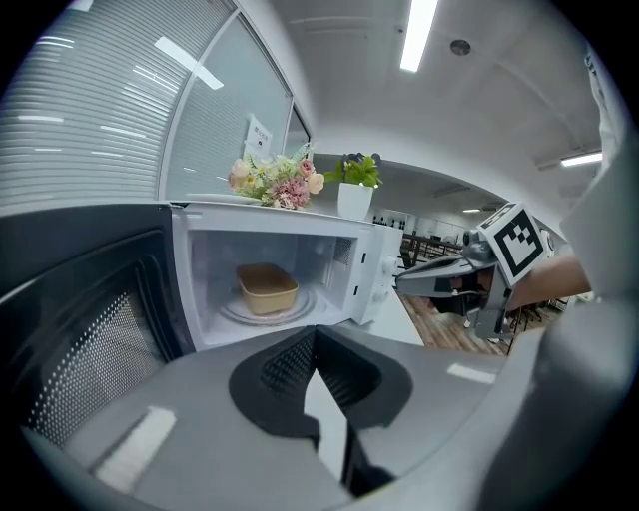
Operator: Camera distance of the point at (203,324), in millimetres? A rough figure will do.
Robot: 215
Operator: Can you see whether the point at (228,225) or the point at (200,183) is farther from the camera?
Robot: point at (200,183)
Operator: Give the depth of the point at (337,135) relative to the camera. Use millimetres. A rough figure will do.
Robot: 2177
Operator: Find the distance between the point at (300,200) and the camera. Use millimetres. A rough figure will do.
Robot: 258
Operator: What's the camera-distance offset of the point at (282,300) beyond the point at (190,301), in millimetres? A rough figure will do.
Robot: 136
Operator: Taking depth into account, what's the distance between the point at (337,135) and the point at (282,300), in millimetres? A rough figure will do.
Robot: 2858
